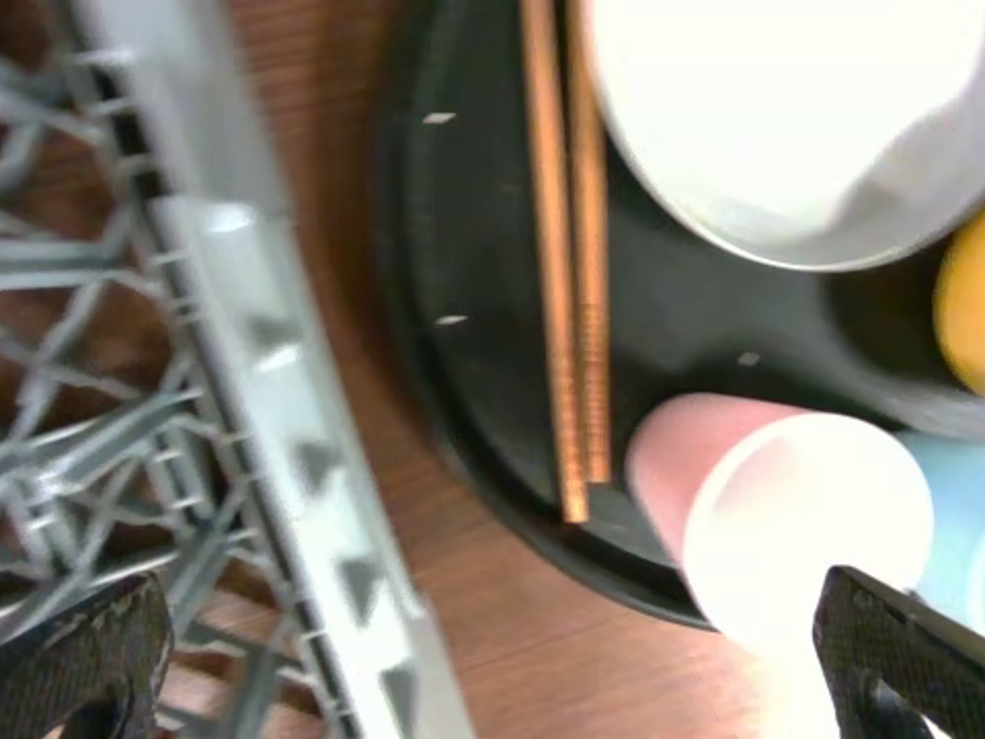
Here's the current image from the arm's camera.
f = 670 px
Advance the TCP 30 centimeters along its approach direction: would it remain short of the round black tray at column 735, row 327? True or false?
False.
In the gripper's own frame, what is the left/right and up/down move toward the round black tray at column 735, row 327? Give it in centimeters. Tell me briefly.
Move 9.8 centimeters to the right and 3.3 centimeters down.
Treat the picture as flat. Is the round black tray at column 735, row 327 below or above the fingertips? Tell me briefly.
The round black tray at column 735, row 327 appears above the fingertips in the picture.
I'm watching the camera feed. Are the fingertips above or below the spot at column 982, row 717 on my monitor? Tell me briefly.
The fingertips appear above the spot at column 982, row 717 in the frame.
